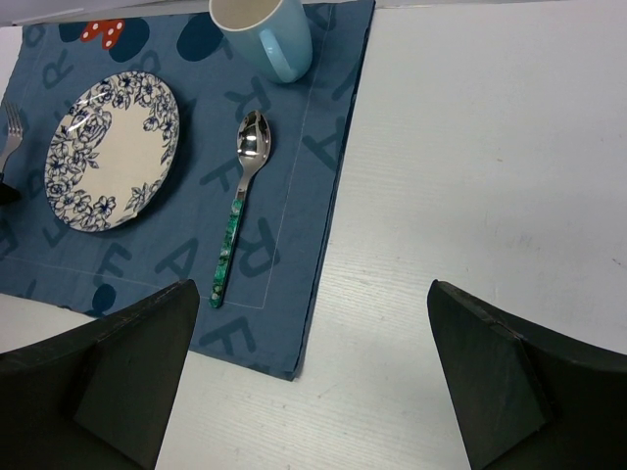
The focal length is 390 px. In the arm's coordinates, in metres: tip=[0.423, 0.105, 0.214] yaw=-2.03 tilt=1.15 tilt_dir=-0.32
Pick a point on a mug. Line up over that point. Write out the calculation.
Mug: pixel (268, 31)
Where the gripper would land: (387, 317)
Offset right in the image ≈ -0.077 m
Offset up in the image ≈ 0.244 m
Image right, in the arm's axes = (cos(yaw), sin(yaw)) = (cos(-2.03), sin(-2.03)) = (-0.443, -0.896)
Image up, in the arm's axes = (-sin(yaw), cos(yaw)) = (0.896, -0.443)
Move = offset right × image right + offset up × image up = -0.077 × (-0.443, -0.896) + 0.244 × (0.896, -0.443) = (0.253, -0.039) m
New position = tip + move = (0.423, 0.105) + (0.253, -0.039) = (0.676, 0.066) m
Distance to move = √(0.253² + (-0.039)²) = 0.256 m
Lined up before moving (within 0.02 m)? 0.256 ≥ 0.02, so no
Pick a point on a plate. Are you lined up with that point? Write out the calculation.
Plate: pixel (112, 149)
Where the gripper would land: (387, 317)
Offset right in the image ≈ -0.338 m
Offset up in the image ≈ 0.218 m
Image right, in the arm's axes = (cos(yaw), sin(yaw)) = (cos(-2.03), sin(-2.03)) = (-0.443, -0.896)
Image up, in the arm's axes = (-sin(yaw), cos(yaw)) = (0.896, -0.443)
Move = offset right × image right + offset up × image up = -0.338 × (-0.443, -0.896) + 0.218 × (0.896, -0.443) = (0.345, 0.206) m
New position = tip + move = (0.423, 0.105) + (0.345, 0.206) = (0.768, 0.311) m
Distance to move = √(0.345² + 0.206²) = 0.402 m
Lined up (within 0.02 m)? 0.402 ≥ 0.02, so no
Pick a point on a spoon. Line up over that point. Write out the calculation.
Spoon: pixel (253, 134)
Where the gripper would land: (387, 317)
Offset right in the image ≈ -0.126 m
Offset up in the image ≈ 0.190 m
Image right, in the arm's axes = (cos(yaw), sin(yaw)) = (cos(-2.03), sin(-2.03)) = (-0.443, -0.896)
Image up, in the arm's axes = (-sin(yaw), cos(yaw)) = (0.896, -0.443)
Move = offset right × image right + offset up × image up = -0.126 × (-0.443, -0.896) + 0.190 × (0.896, -0.443) = (0.226, 0.029) m
New position = tip + move = (0.423, 0.105) + (0.226, 0.029) = (0.649, 0.134) m
Distance to move = √(0.226² + 0.029²) = 0.228 m
Lined up before moving (within 0.02 m)? 0.228 ≥ 0.02, so no
